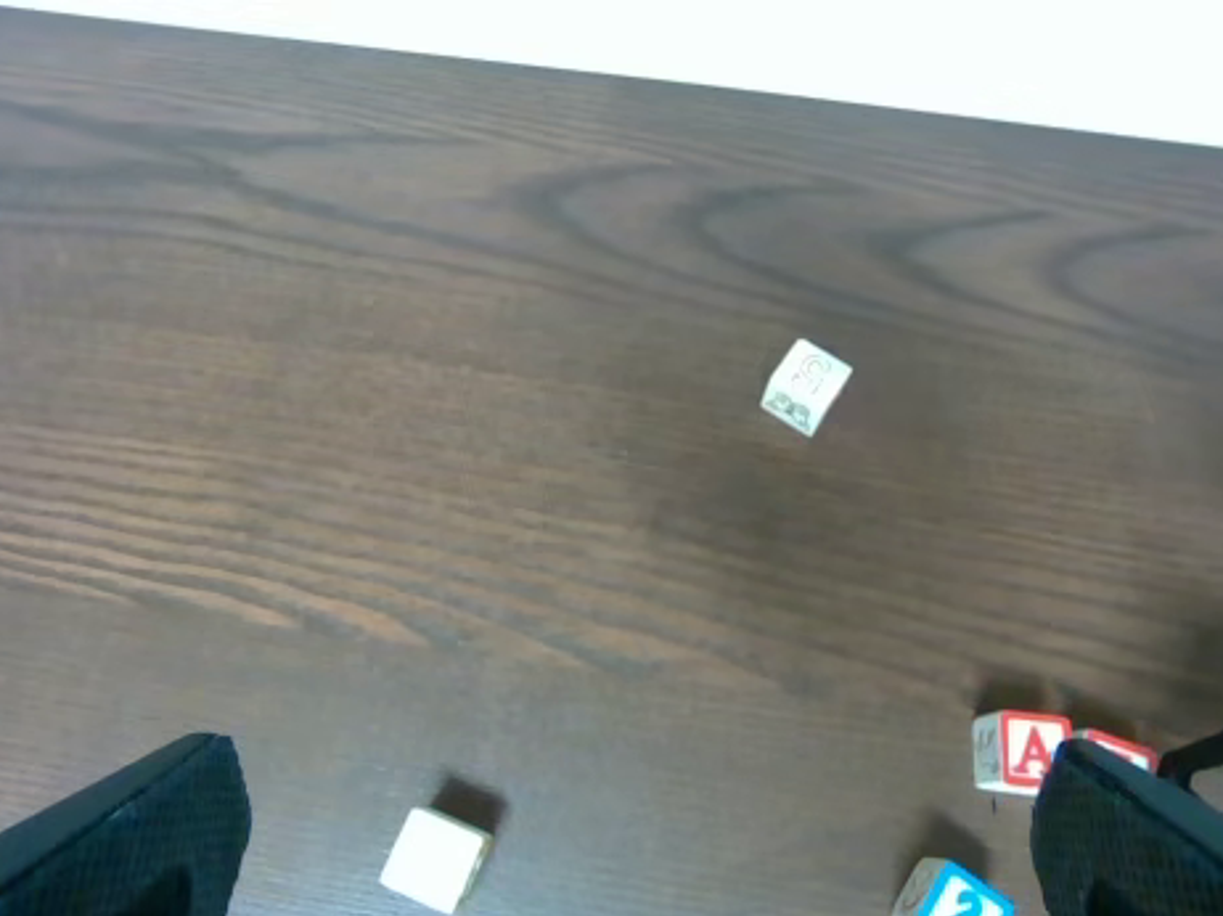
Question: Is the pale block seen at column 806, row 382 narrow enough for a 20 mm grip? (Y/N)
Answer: N.

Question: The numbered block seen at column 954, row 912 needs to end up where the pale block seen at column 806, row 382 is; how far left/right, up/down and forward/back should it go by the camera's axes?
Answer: 41 mm to the left, then 211 mm up, then 84 mm forward.

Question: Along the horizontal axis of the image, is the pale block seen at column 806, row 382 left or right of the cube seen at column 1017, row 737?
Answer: Left.

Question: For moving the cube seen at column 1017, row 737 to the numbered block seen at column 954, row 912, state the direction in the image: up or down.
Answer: Down.

